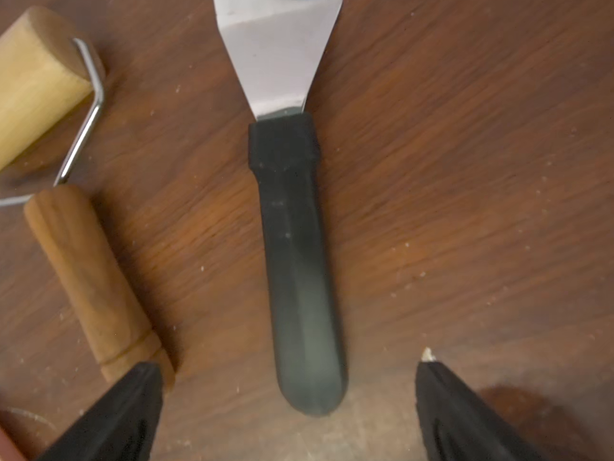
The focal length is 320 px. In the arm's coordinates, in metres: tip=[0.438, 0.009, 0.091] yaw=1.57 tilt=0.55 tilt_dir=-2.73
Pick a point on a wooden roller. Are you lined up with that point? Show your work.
Wooden roller: pixel (9, 98)
Where the gripper would land: (294, 321)
Error right in the picture ~ -0.137 m
Error up in the picture ~ 0.096 m
Picture right, in the arm's axes = (cos(yaw), sin(yaw)) = (cos(1.57), sin(1.57)) = (0.001, 1.000)
Picture up, in the arm's axes = (-sin(yaw), cos(yaw)) = (-1.000, 0.001)
Move = error right * picture right + error up * picture up = -0.137 * (0.001, 1.000) + 0.096 * (-1.000, 0.001) = (-0.096, -0.137) m
Goal = tip + move = (0.438, 0.009) + (-0.096, -0.137) = (0.342, -0.128) m
Distance to move = sqrt((-0.096)**2 + (-0.137)**2) = 0.167 m
Lined up (within 0.02 m)? 0.167 >= 0.02, so no
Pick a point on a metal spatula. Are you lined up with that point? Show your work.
Metal spatula: pixel (296, 256)
Where the gripper would land: (294, 321)
Error right in the picture ~ 0.001 m
Error up in the picture ~ 0.027 m
Picture right, in the arm's axes = (cos(yaw), sin(yaw)) = (cos(1.57), sin(1.57)) = (0.001, 1.000)
Picture up, in the arm's axes = (-sin(yaw), cos(yaw)) = (-1.000, 0.001)
Move = error right * picture right + error up * picture up = 0.001 * (0.001, 1.000) + 0.027 * (-1.000, 0.001) = (-0.027, 0.001) m
Goal = tip + move = (0.438, 0.009) + (-0.027, 0.001) = (0.411, 0.010) m
Distance to move = sqrt((-0.027)**2 + 0.001**2) = 0.027 m
Lined up (within 0.02 m)? 0.027 >= 0.02, so no
